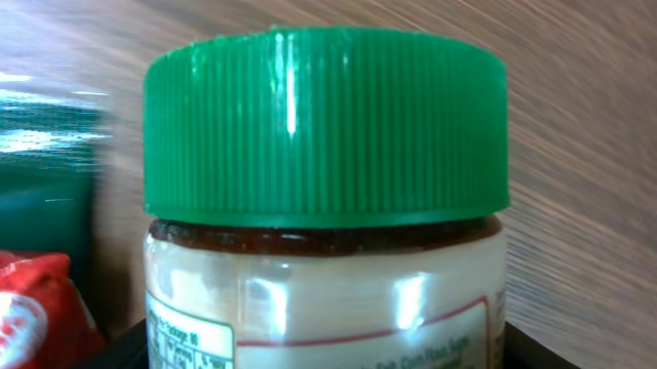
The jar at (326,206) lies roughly 55 millimetres from the fingertips.
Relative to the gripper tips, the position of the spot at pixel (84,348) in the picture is lower.
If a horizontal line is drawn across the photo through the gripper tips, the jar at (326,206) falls above it.
